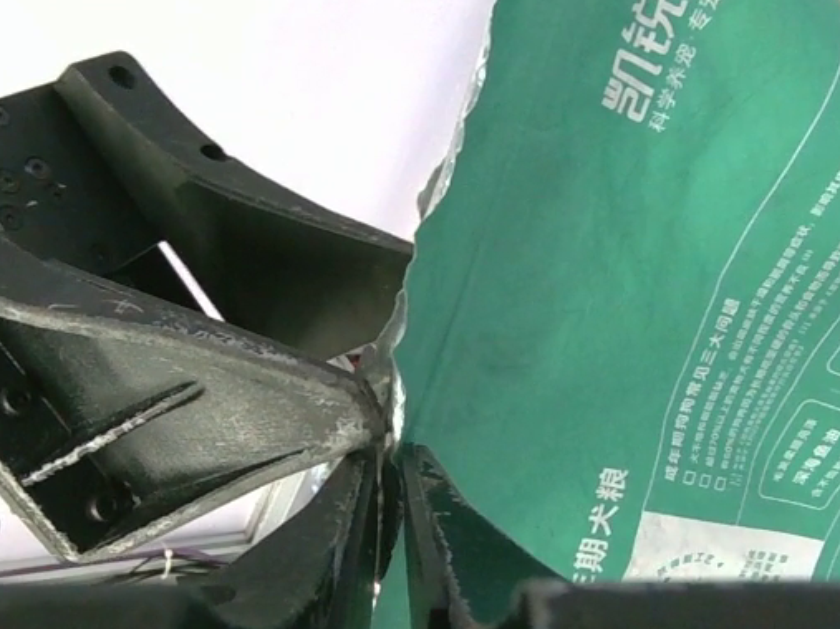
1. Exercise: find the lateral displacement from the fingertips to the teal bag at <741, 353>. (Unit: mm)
That's 86 mm to the right.
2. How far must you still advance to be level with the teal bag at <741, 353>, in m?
Around 0.033 m forward.
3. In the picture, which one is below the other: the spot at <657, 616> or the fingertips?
In the picture, the spot at <657, 616> is below the fingertips.
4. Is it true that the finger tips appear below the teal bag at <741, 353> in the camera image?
Yes.
